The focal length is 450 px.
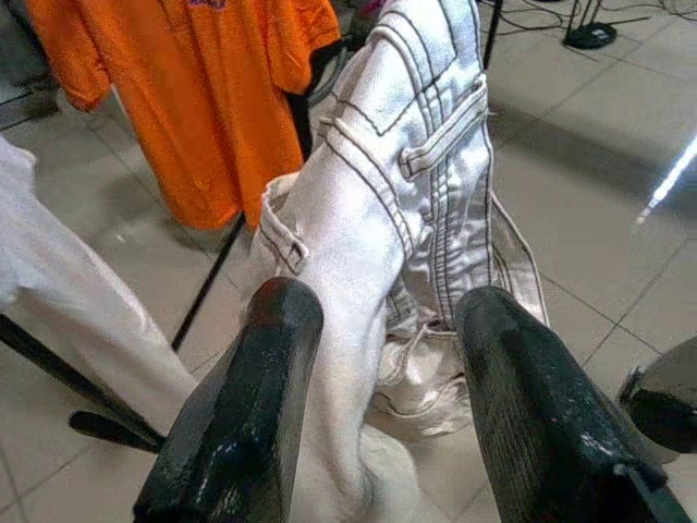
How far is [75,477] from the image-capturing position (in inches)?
32.81

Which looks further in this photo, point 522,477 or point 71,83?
point 71,83

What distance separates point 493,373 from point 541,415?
1.5 cm

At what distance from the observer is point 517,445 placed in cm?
6.7

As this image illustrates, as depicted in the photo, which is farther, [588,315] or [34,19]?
[588,315]

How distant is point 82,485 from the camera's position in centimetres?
82.6

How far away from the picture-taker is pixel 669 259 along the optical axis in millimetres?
1073

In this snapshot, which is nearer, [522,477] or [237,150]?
[522,477]

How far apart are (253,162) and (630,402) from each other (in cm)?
72.1

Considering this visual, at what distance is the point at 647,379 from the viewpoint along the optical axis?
0.543m

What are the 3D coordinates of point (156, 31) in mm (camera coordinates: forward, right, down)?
(693, -308, -361)

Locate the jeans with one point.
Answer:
(415,163)

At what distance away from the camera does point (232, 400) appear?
0.061 metres

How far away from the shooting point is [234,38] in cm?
68.0

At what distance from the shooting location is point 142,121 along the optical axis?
80.6 centimetres

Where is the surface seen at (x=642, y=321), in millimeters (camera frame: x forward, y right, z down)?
(974, 642, 137)
